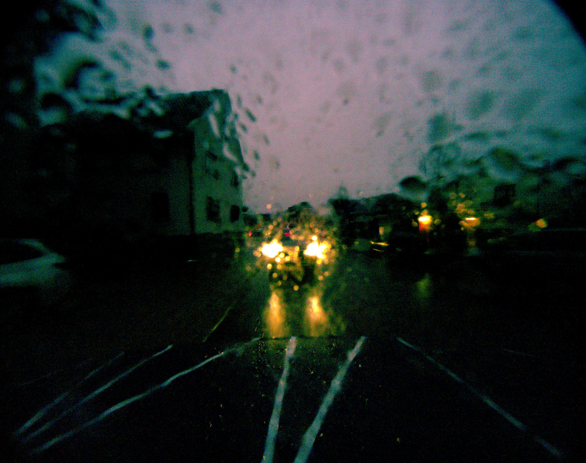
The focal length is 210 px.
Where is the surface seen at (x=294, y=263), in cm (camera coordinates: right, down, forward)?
(1, 104, 714)

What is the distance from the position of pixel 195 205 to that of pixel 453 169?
39.2 ft

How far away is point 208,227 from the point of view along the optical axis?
39.7 ft

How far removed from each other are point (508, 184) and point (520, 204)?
97.4 inches

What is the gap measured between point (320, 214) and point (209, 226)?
68.3 m

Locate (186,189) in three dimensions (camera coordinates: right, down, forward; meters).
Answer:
(-5.58, -2.30, 10.66)

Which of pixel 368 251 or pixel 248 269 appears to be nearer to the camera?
pixel 248 269

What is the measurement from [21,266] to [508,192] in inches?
1327

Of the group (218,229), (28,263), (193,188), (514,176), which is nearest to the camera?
(28,263)

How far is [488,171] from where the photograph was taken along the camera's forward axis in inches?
941

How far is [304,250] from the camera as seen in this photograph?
7107mm

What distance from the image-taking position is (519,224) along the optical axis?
69.9 feet

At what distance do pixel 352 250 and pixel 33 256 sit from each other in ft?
53.8

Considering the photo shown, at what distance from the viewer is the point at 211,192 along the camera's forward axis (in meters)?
12.5

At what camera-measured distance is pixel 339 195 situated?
22.9 metres

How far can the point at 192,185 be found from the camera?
1062 centimetres

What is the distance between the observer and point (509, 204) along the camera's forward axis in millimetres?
22081

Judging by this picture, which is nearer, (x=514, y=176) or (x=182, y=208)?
(x=182, y=208)

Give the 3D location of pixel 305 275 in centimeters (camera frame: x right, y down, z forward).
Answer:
(41, 155, 764)

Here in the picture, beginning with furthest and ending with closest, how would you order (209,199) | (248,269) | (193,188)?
(209,199), (193,188), (248,269)

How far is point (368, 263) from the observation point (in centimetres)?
1027

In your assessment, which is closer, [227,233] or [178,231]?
[178,231]

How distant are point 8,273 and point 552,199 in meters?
36.4
